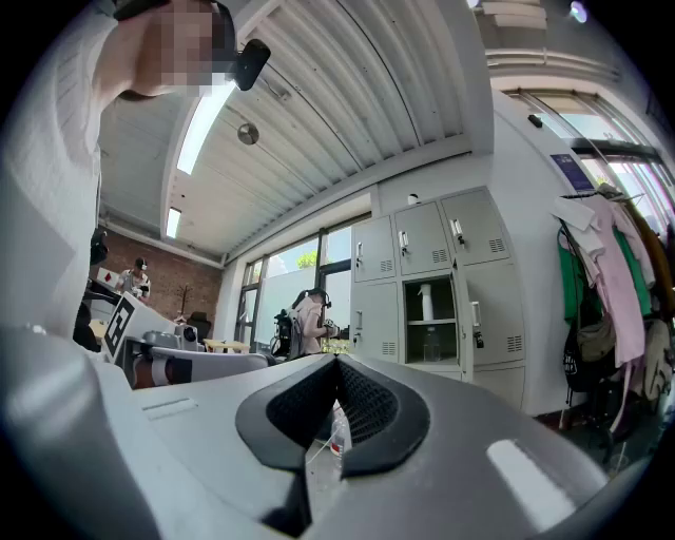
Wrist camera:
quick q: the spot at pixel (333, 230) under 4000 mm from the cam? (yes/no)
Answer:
Yes
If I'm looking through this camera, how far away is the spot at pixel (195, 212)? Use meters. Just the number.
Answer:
2.139
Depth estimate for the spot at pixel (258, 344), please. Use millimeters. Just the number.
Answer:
2451
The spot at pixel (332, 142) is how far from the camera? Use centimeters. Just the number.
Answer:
140.1
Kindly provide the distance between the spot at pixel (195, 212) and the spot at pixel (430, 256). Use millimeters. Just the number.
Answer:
3398
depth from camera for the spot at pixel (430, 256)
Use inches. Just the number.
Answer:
29.4
